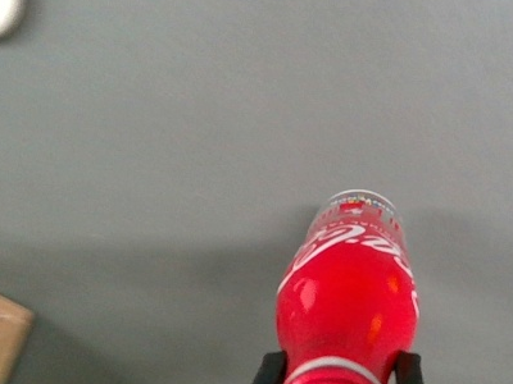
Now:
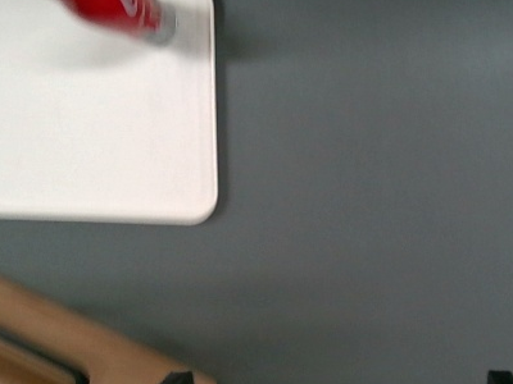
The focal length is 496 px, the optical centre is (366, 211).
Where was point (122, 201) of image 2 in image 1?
out of view
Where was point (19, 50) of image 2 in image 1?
out of view
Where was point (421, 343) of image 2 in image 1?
hidden
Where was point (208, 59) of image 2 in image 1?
out of view
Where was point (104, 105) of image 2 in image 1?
out of view
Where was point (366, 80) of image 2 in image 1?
out of view
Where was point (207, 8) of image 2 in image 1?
out of view
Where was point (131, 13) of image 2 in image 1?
out of view
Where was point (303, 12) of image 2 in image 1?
out of view
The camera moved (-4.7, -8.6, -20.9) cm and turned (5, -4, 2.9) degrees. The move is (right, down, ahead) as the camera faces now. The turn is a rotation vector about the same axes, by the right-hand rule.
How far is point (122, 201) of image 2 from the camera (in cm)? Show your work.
Same point in image 1: out of view, so can't triangulate
Depth by eye: about 57.3 cm
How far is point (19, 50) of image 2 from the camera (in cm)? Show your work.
Same point in image 1: out of view, so can't triangulate
Depth by eye: about 55.5 cm
